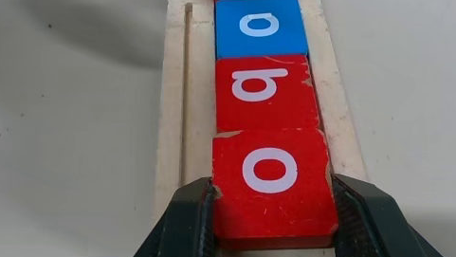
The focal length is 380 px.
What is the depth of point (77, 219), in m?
0.108
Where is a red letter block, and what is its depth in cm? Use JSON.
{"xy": [274, 202], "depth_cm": 8.9}
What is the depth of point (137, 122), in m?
0.124
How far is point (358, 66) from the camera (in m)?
0.135
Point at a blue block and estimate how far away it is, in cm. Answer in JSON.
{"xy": [253, 27], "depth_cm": 13.1}
